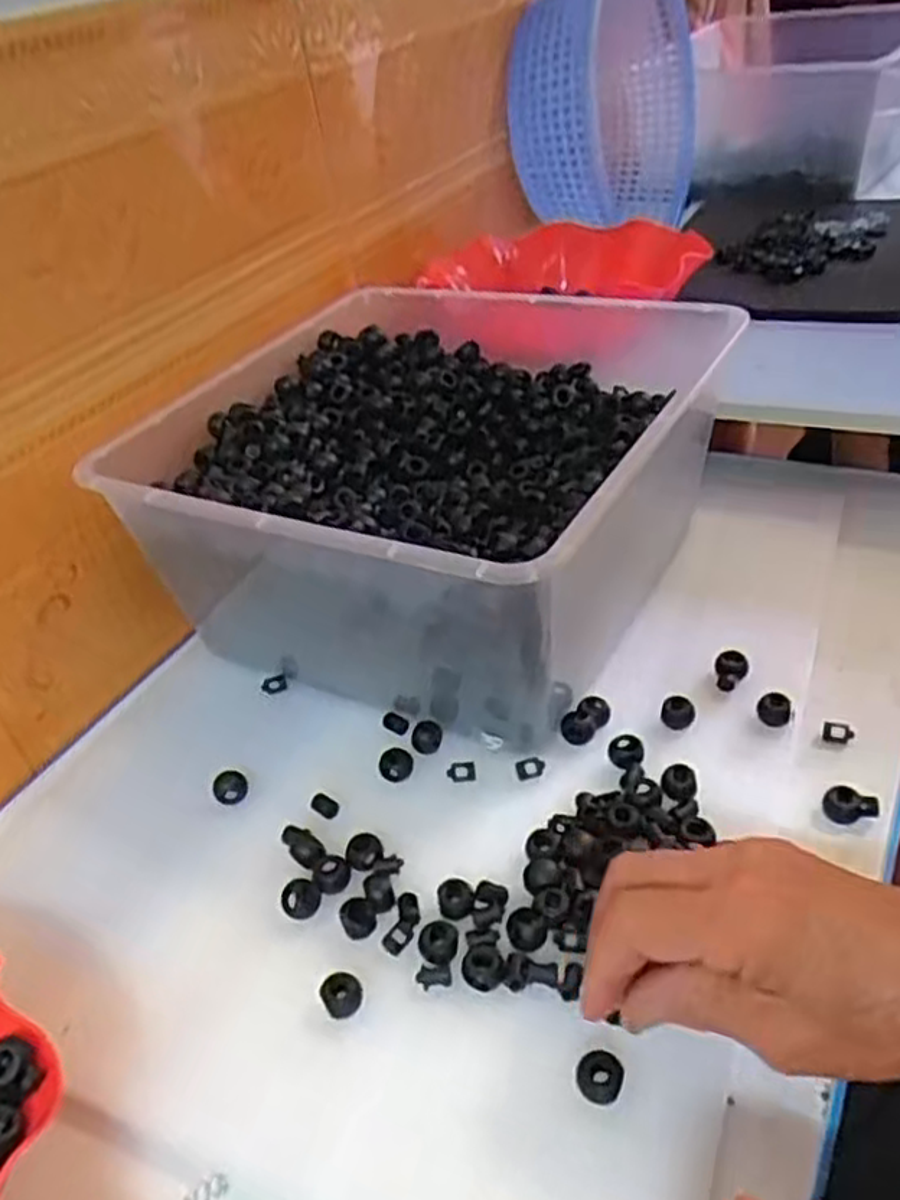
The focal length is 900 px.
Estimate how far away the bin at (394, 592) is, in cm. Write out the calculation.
Edge pixels: (75, 474), (703, 474)
Physical span ≈ 39.9 cm
Span in the image = 703 − 75 = 628 px
Distance from the camera = focal length × physical span / span in the image = 900 × 39.9 / 628 = 57.2 cm
